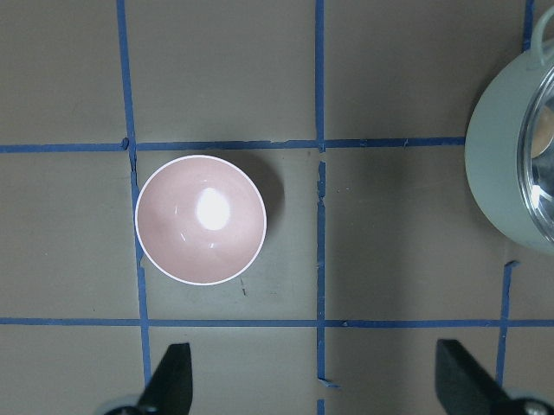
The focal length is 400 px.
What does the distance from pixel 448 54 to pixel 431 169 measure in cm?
13.7

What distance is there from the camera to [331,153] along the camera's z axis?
50.1cm

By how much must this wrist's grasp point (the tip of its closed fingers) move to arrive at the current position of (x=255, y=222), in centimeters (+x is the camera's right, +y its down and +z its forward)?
(-4.1, -4.1, 32.3)

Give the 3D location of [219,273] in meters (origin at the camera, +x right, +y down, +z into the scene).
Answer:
(-0.071, 0.077, 0.477)

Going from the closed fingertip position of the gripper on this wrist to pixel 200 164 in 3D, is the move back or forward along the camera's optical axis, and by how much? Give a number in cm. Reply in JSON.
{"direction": "forward", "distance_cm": 30.7}

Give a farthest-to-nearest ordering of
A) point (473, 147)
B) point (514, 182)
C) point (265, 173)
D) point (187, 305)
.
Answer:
point (187, 305)
point (265, 173)
point (473, 147)
point (514, 182)

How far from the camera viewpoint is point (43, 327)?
556mm

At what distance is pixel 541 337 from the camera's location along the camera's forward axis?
52.6 centimetres

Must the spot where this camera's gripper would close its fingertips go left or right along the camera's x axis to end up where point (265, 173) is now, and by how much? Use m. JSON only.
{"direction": "left", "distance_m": 0.030}

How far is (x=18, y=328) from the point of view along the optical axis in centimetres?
55.7

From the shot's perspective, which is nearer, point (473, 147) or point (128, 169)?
point (473, 147)

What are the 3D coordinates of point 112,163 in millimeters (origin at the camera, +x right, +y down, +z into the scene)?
(-213, -58, 515)

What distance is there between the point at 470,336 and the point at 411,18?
410mm

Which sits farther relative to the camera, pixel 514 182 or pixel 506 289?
pixel 506 289

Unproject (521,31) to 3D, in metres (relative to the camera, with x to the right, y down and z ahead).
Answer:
(0.284, -0.209, 0.468)

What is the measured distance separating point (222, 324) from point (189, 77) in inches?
12.77

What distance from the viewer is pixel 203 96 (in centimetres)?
49.7

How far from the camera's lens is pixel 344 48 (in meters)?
0.481

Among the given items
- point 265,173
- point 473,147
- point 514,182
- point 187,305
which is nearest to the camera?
point 514,182

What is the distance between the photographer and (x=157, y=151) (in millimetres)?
510

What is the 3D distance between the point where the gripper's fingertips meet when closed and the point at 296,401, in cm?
44.8

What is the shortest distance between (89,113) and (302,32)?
0.283 meters

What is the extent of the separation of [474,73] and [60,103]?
1.676ft

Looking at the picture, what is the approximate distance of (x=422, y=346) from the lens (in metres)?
0.535

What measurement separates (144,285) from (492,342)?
0.468m

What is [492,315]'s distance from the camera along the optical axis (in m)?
0.524

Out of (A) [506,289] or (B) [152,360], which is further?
(B) [152,360]
